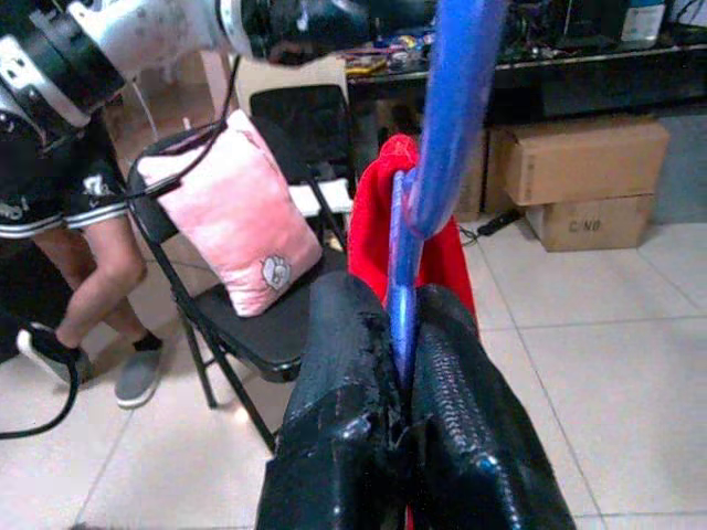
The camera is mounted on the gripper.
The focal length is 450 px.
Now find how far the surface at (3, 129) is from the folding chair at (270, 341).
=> 647mm
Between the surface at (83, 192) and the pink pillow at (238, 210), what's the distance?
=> 428mm
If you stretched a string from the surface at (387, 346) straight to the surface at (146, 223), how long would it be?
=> 932mm
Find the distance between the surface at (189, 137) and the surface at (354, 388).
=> 941mm
